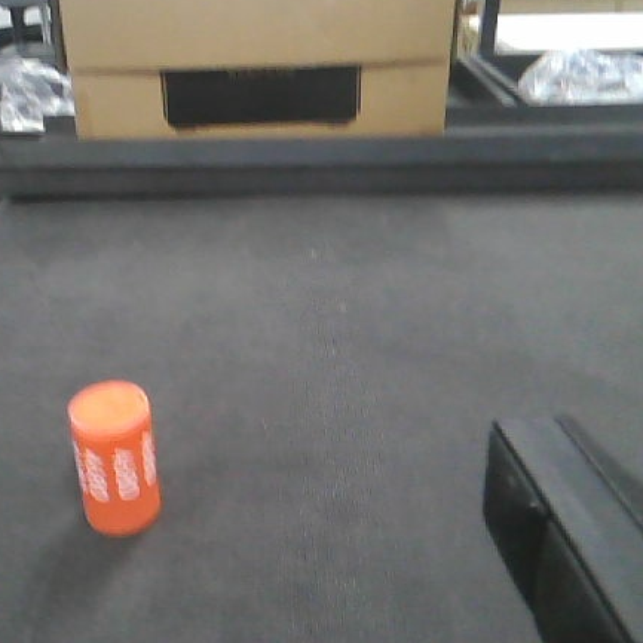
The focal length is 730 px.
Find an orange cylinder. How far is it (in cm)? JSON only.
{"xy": [110, 413], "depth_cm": 42.8}
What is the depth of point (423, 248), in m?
0.791
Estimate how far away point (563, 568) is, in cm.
8.3
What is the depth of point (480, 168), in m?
0.919
